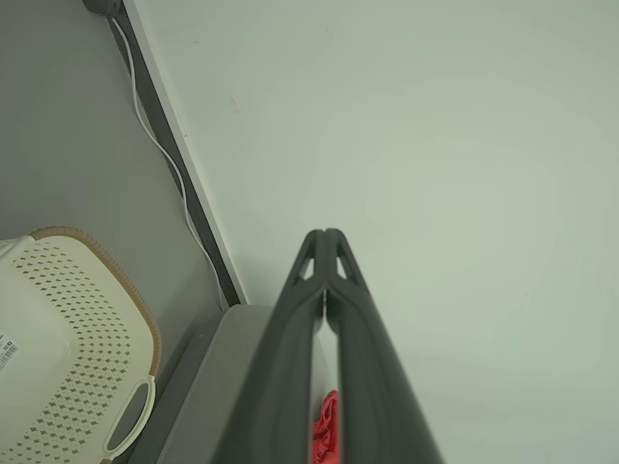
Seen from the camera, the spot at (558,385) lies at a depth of 90.8cm.
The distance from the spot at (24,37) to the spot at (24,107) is 9.4cm.
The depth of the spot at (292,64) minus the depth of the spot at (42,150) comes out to 9.6cm.
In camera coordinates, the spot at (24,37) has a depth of 38.7cm.
